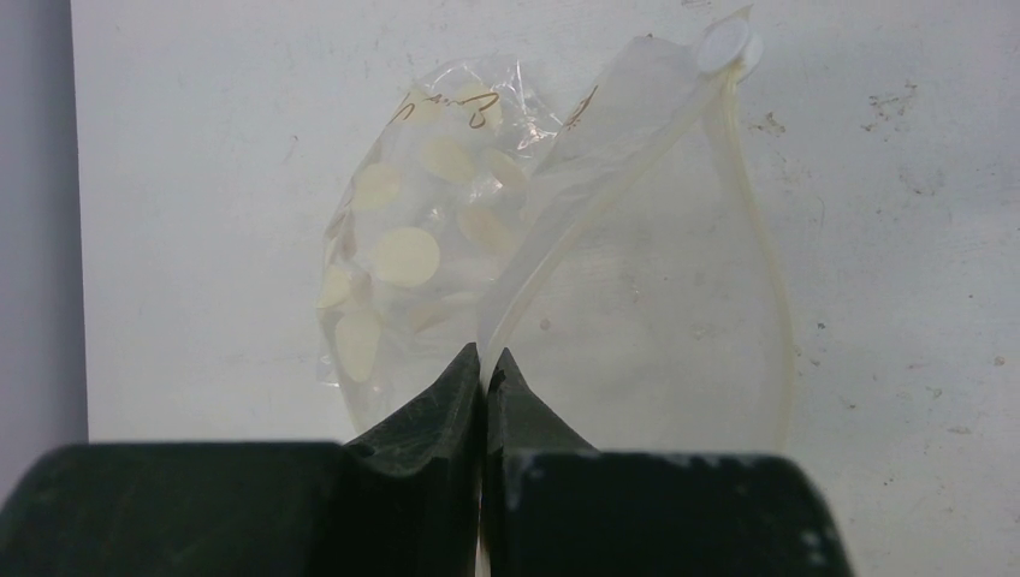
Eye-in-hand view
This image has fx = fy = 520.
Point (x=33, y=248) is 0.6 inches above the table.
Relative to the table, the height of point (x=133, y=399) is 0.0 inches.
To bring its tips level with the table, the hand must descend 7.6 inches.
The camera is 13.4 inches above the table.
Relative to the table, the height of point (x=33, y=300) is 0.7 inches.
